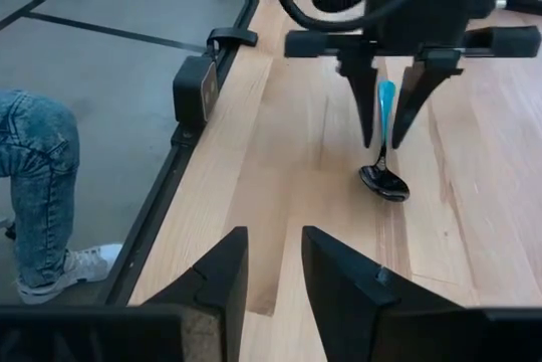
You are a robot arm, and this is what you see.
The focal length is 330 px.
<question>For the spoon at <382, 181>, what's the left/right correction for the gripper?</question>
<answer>10.5 cm to the right</answer>
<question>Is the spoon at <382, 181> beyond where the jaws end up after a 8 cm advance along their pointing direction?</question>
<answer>yes</answer>
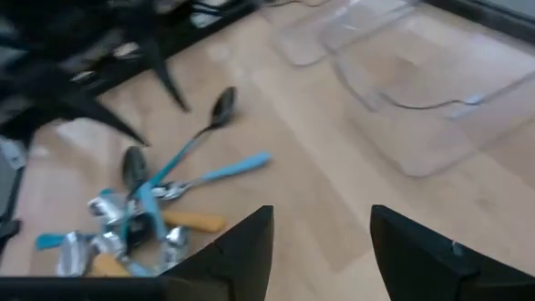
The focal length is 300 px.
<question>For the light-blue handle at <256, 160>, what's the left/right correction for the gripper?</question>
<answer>5.4 cm to the left</answer>
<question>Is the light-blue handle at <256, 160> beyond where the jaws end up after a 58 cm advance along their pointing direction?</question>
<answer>no</answer>
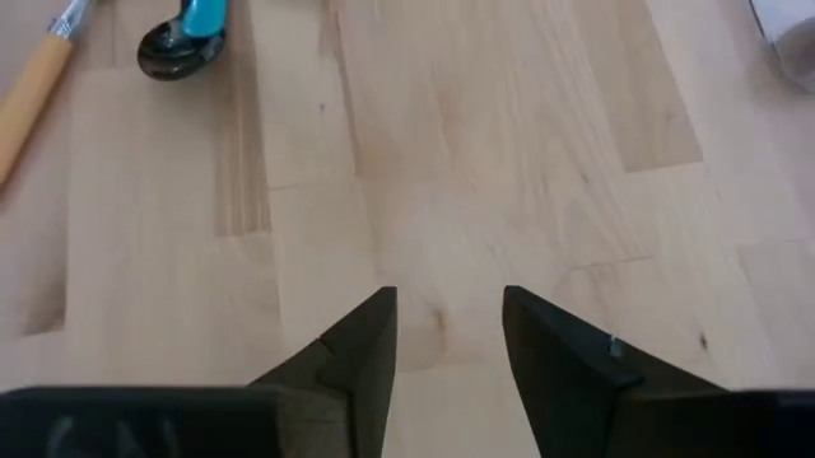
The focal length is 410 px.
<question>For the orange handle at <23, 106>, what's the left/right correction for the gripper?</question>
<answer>19.7 cm to the left</answer>
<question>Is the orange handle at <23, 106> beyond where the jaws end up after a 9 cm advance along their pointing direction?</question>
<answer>yes</answer>
